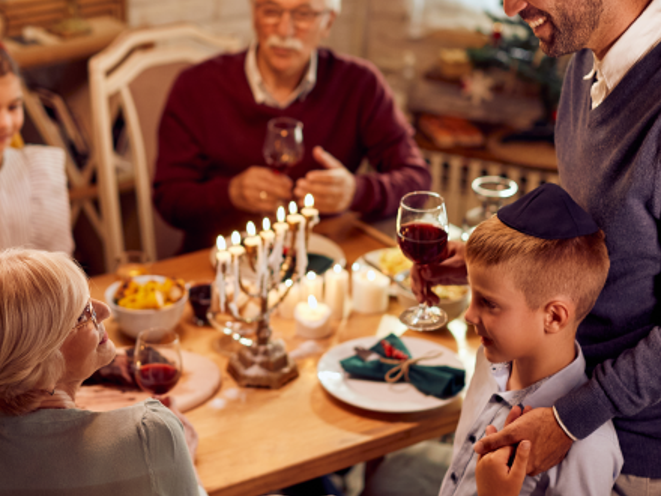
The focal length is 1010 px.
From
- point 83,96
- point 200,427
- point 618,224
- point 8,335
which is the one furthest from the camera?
point 83,96

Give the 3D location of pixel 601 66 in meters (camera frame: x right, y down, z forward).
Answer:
(0.41, -0.28, 1.59)

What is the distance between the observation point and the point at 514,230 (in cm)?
155

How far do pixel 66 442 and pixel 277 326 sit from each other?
92cm

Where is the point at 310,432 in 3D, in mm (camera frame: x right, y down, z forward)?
(-38, 338, 1856)

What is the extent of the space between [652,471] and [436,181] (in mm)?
2659

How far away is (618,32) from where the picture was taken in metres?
1.55

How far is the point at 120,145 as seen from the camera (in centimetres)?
382

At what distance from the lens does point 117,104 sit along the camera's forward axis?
347 centimetres

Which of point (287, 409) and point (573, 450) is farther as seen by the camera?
point (287, 409)

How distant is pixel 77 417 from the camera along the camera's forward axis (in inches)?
53.6

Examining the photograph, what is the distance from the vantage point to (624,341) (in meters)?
1.63

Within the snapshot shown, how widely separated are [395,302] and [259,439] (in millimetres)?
658

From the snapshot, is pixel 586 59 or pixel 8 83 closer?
pixel 586 59

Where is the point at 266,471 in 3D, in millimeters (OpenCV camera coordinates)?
(-110, 384, 1732)

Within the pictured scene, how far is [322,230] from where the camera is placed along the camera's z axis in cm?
270

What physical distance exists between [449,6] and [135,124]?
177 cm

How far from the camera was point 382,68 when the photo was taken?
14.6ft

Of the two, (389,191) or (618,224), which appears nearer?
(618,224)

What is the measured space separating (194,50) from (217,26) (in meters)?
1.14

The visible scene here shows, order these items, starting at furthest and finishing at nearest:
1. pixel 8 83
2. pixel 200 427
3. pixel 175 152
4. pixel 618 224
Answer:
pixel 175 152, pixel 8 83, pixel 200 427, pixel 618 224

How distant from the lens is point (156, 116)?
122 inches

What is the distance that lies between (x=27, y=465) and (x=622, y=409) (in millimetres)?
866
